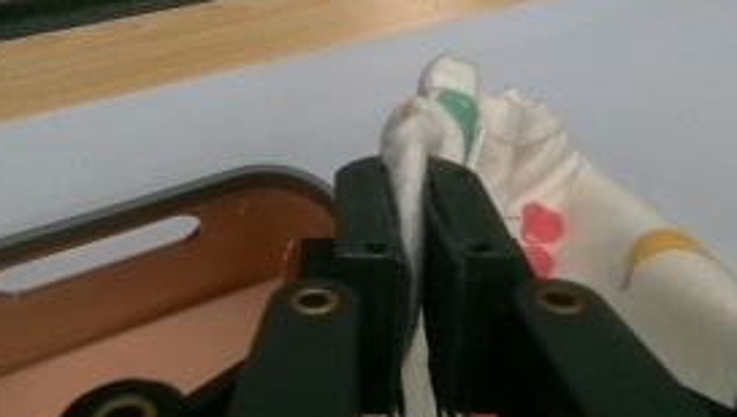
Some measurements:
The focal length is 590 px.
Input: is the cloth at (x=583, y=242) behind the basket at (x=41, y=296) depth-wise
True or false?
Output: false
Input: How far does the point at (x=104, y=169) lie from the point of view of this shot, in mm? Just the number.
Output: 333
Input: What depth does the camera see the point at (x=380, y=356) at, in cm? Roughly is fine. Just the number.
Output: 8
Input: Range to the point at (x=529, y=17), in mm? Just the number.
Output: 460
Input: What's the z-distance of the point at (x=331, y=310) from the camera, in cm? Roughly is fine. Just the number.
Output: 7
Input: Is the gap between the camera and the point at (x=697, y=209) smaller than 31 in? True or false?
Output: true
